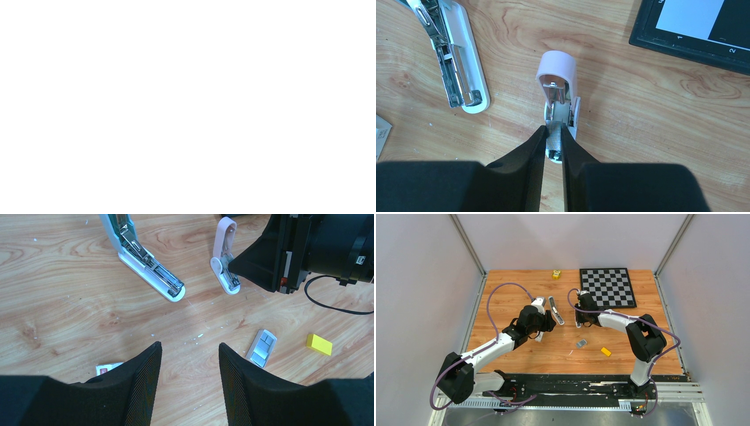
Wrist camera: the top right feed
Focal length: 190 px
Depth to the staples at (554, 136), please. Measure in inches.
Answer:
5.7 in
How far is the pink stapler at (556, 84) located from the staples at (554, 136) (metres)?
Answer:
0.049 m
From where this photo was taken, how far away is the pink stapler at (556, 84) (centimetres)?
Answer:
11.1 cm
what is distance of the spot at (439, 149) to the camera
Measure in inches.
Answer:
8.3 in
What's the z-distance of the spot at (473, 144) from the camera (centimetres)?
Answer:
20.3 cm
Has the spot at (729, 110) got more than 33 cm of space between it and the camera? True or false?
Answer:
False
